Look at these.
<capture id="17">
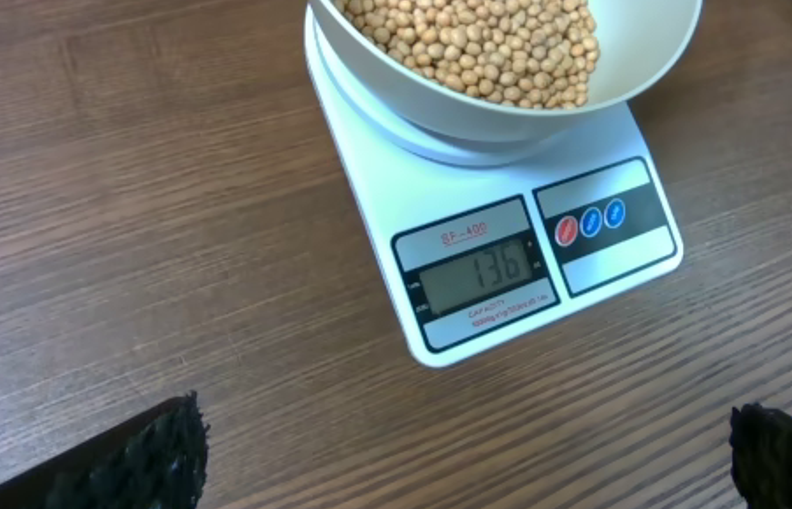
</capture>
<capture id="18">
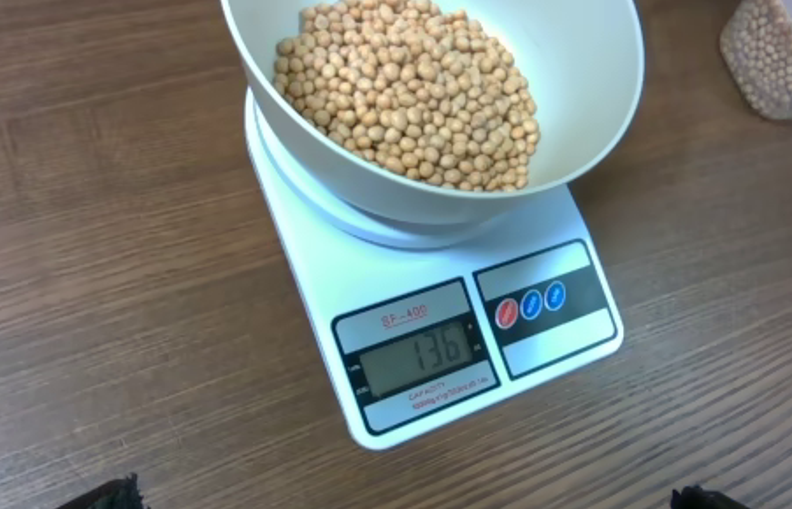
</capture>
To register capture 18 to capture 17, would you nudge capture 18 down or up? Up.
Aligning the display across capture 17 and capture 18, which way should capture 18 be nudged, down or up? Up.
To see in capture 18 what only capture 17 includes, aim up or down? Down.
